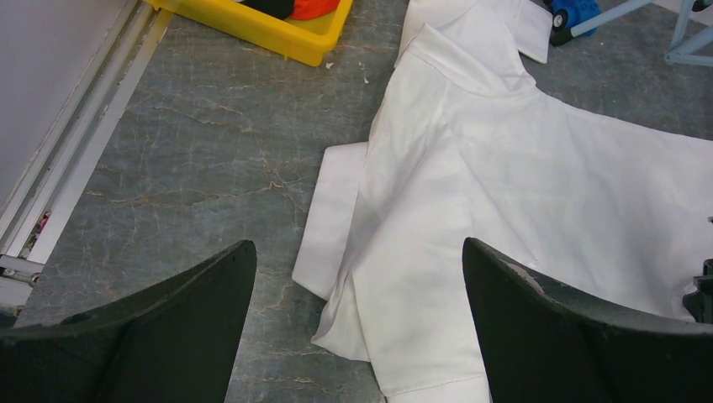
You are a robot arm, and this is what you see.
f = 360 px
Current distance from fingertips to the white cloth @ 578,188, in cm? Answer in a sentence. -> From the end effector fingertips to the white cloth @ 578,188 it is 41.4 cm.
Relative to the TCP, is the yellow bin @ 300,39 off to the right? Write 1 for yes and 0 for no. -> 0
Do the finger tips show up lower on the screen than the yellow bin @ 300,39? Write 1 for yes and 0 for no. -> 1.
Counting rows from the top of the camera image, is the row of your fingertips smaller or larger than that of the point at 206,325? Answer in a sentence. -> The row number is smaller for the fingertips.
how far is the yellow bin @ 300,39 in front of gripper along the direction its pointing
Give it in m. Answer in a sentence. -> Along the tool axis, the yellow bin @ 300,39 sits beyond the tool tip by 0.280 m.
